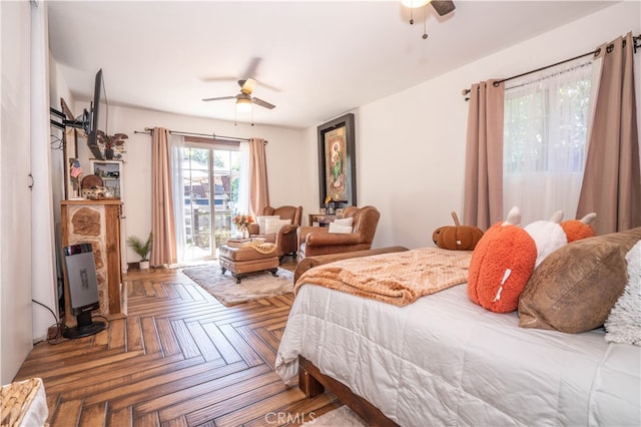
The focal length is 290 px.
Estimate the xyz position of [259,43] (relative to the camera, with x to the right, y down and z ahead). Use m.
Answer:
(-0.57, -1.60, 2.74)

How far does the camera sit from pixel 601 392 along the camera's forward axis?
63cm

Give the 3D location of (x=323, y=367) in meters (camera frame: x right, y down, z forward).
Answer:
(0.01, 0.71, 1.34)

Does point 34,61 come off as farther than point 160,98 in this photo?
No

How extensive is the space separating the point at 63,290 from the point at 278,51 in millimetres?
2948

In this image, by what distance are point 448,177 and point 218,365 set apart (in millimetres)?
3049

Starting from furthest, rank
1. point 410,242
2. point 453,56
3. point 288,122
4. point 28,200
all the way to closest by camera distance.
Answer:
point 288,122
point 410,242
point 453,56
point 28,200

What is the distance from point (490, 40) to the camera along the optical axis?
278 cm

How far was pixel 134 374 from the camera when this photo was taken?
1.73 meters

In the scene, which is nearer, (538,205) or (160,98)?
(538,205)

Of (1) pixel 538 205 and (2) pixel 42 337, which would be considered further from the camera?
(1) pixel 538 205

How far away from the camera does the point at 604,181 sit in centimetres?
224

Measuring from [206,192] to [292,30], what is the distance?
354cm

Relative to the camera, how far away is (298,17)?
7.79 ft

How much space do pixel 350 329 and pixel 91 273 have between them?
2242 mm

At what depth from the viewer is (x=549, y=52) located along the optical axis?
265 centimetres

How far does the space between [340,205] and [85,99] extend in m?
4.14

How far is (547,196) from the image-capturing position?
104 inches

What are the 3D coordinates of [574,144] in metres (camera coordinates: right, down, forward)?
(2.14, -0.58, 2.45)

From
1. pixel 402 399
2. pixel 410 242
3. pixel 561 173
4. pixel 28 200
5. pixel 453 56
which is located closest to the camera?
pixel 402 399

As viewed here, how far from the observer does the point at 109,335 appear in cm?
224

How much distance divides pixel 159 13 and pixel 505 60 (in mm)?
3220

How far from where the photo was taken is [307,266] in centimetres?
218
